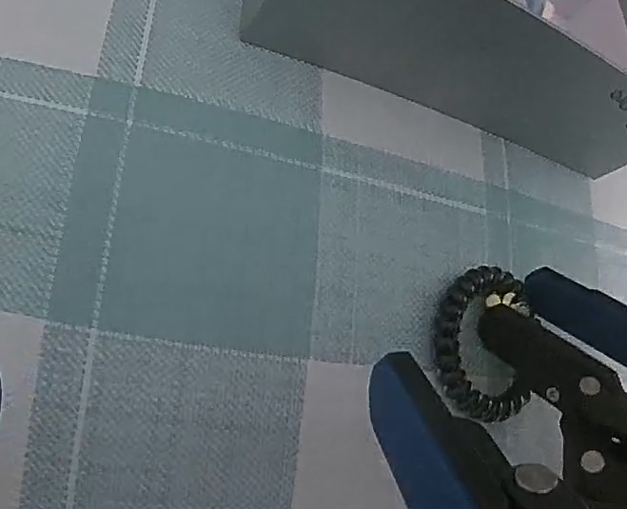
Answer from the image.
Would you say the spot at pixel [279, 187] lies more than 13 centimeters from where the camera is? Answer: yes
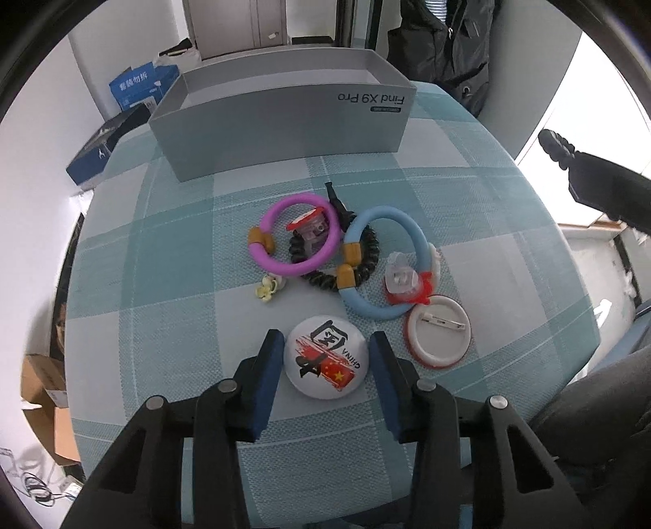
Would you say the spot at pixel [229, 360] lies more than 20 centimeters from where the camera is? Answer: no
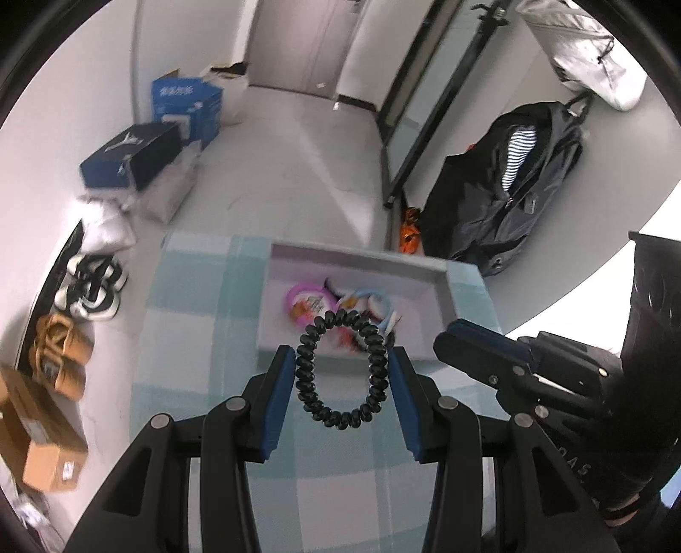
Would you say the spot at pixel [456, 199] lies more than 90 centimeters from where the camera is? Answer: no
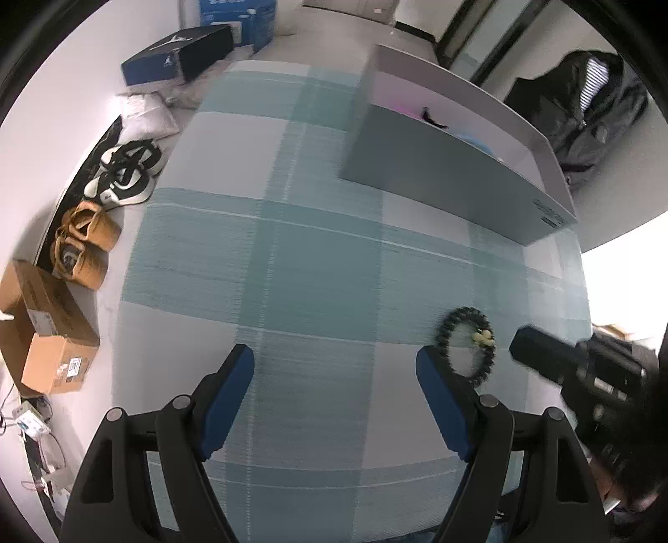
Would you say the spot at pixel [151, 461] lies more than 20 centimeters from where the camera is? Answer: no
